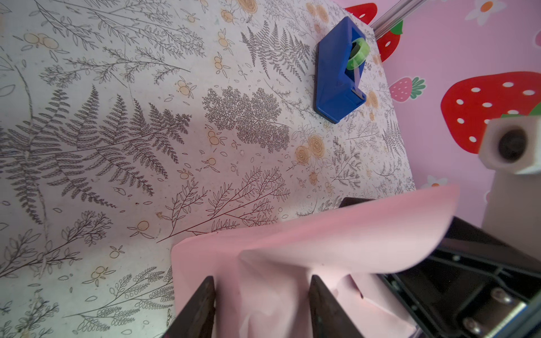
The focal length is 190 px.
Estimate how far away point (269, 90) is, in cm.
28.7
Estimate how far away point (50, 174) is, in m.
0.144
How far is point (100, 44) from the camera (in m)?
0.178
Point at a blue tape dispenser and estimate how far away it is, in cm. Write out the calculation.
Pixel: (342, 48)
Endpoints: (316, 68), (362, 71)
Size in pixels = √((362 - 316)² + (71 - 68)²) = 46 px
Physical size ≈ 7.9 cm
Distance from the camera = focal length · physical size / size in pixels = 190 · 7.9 / 46 = 32.6 cm
